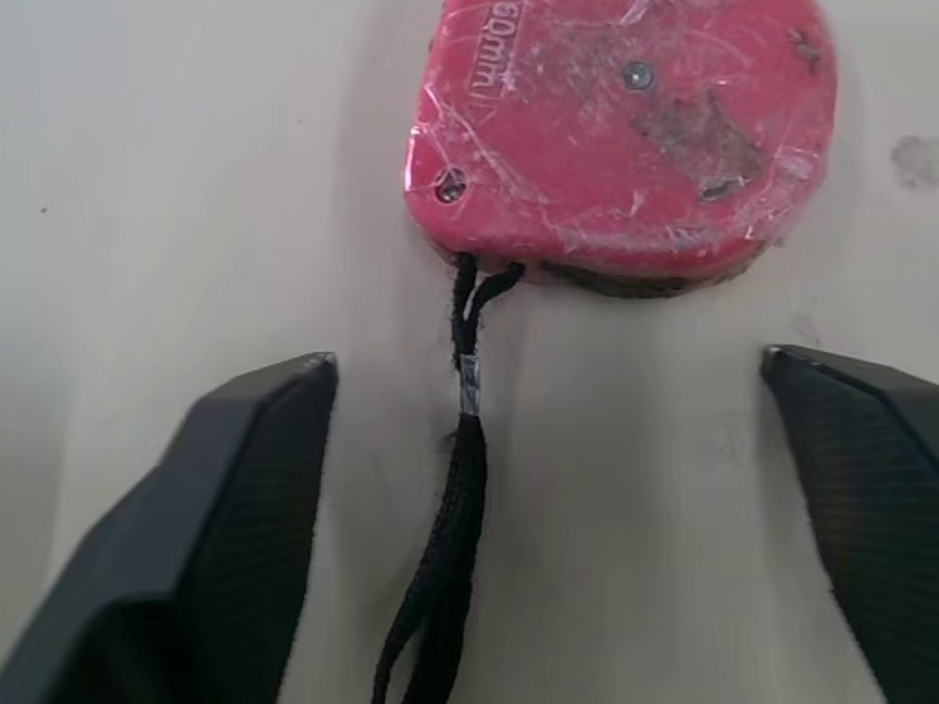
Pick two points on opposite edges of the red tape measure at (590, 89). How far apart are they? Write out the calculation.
Physical size ≈ 5.8 cm
Endpoints: (428, 61), (830, 132)
Size in the image = √((830 - 428)² + (132 - 61)²) = 408 px
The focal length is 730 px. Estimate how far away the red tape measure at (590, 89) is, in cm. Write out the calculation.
Depth = focal length × physical size / size in the image = 730 × 5.8 / 408 = 10.4 cm
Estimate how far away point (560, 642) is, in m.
0.095
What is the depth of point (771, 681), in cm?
9.4
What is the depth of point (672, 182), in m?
0.100
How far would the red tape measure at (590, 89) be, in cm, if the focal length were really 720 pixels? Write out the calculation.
Depth = focal length × physical size / size in the image = 720 × 5.8 / 408 = 10.2 cm
